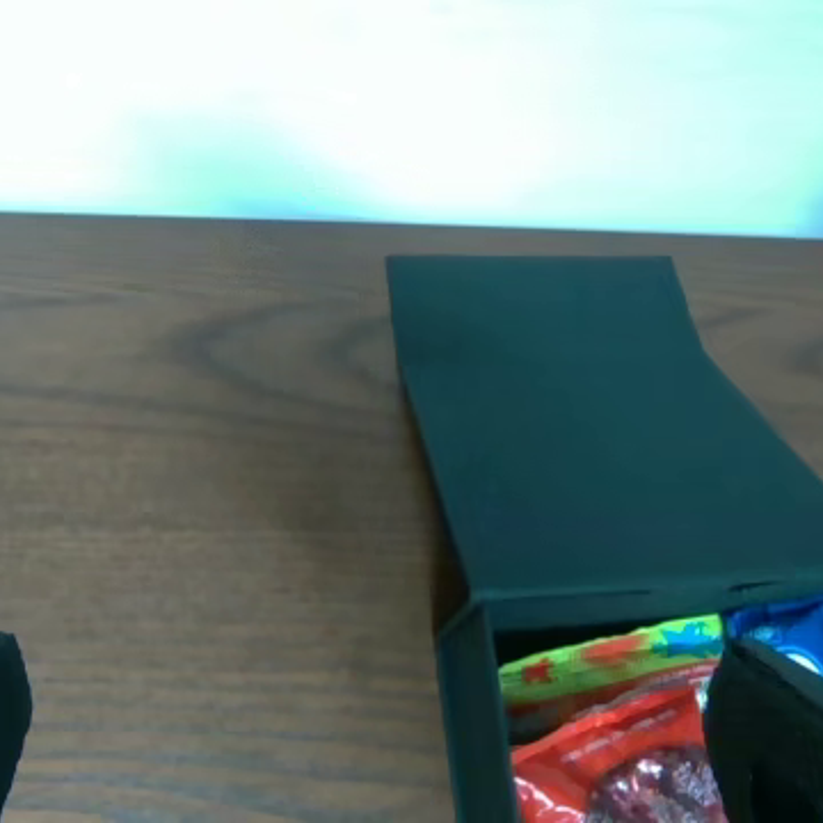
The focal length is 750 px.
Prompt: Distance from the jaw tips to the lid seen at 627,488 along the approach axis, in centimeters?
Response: 24.3cm or so.

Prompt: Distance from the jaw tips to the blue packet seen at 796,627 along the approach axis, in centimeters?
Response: 19.9cm or so.

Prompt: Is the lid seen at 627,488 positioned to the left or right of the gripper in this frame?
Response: Right, I think.

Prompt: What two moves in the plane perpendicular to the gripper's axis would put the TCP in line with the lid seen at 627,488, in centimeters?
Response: The gripper should go 13.1cm to the right and 12.3cm down.

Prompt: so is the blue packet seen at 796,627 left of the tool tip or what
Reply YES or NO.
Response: NO

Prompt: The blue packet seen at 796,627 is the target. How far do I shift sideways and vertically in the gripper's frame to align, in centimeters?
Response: Shift 20.6cm to the right and 17.4cm down.

